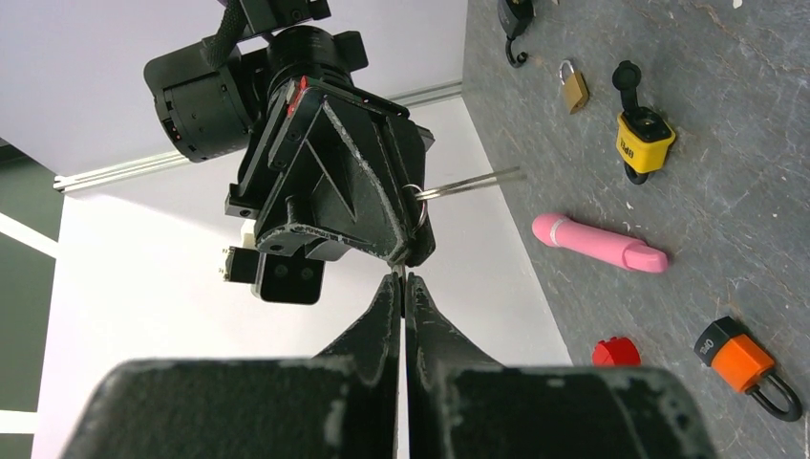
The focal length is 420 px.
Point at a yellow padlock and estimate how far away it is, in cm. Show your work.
Position in the image: (645, 138)
Endpoints: (619, 66), (656, 169)
Apparent size = √((656 − 619)² + (169 − 66)²) = 109 px
Real size ≈ 9.2 cm
Distance from the camera = focal length × real size ÷ apparent size = 420 × 9.2 ÷ 109 = 35.4 cm
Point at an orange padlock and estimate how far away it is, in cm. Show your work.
Position in the image: (730, 353)
Endpoints: (736, 389), (770, 356)
Apparent size = √((770 − 736)² + (389 − 356)²) = 47 px
Real size ≈ 3.5 cm
Distance from the camera = focal length × real size ÷ apparent size = 420 × 3.5 ÷ 47 = 31.3 cm
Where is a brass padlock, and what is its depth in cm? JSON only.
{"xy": [575, 90], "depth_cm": 44.3}
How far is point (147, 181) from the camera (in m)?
0.932
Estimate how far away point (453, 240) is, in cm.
82.0
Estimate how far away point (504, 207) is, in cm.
83.8
